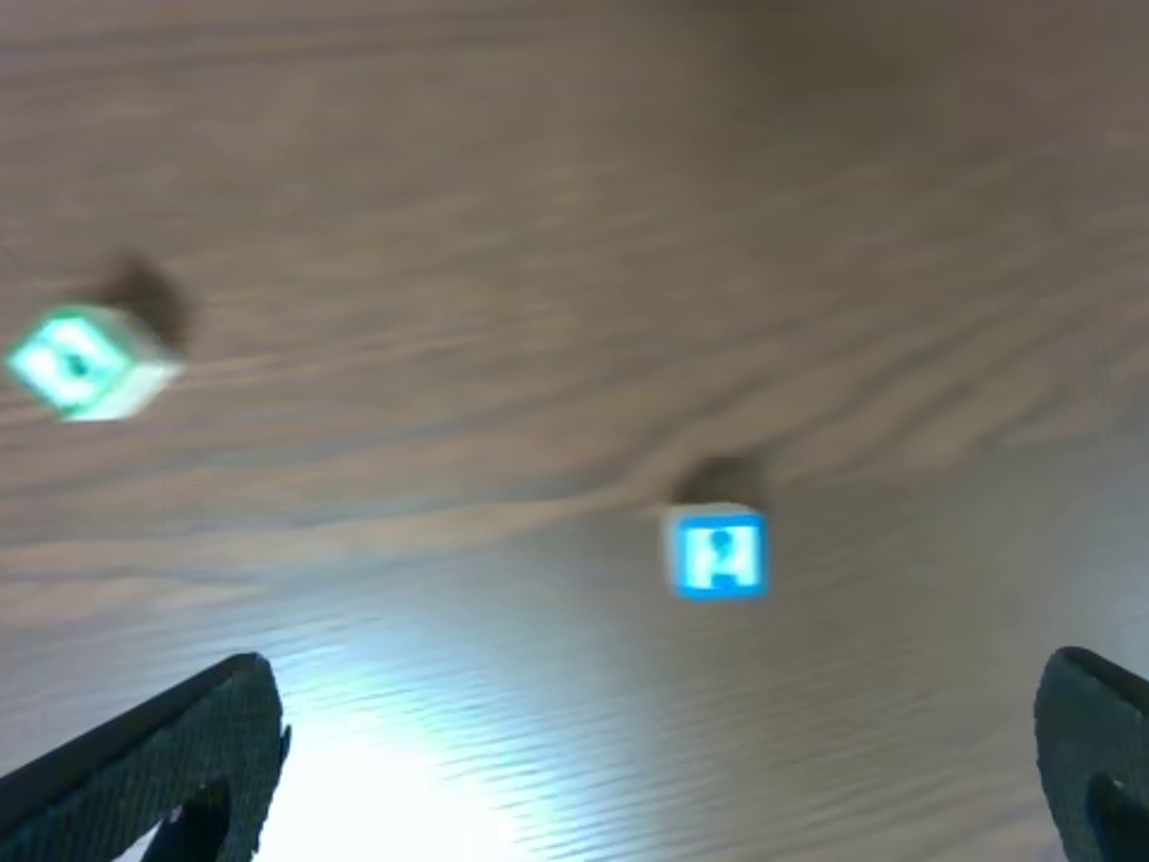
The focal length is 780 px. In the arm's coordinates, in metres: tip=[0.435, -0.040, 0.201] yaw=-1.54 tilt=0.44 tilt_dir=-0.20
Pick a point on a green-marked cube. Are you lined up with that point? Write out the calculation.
Green-marked cube: pixel (87, 360)
Spot straight below the gripper: (591, 515)
Gap right in the image ≈ -0.168 m
Gap up in the image ≈ 0.056 m
Image right, in the arm's axes = (cos(yaw), sin(yaw)) = (cos(-1.54), sin(-1.54)) = (0.031, -1.000)
Image up, in the arm's axes = (-sin(yaw), cos(yaw)) = (1.000, 0.031)
Move = gap right * image right + gap up * image up = -0.168 * (0.031, -1.000) + 0.056 * (1.000, 0.031) = (0.051, 0.170) m
New position = tip + move = (0.435, -0.040) + (0.051, 0.170) = (0.486, 0.130) m
Length of the move = sqrt(0.051^2 + 0.170^2) = 0.177 m
Lined up (within 0.02 m)? 0.177 >= 0.02, so no
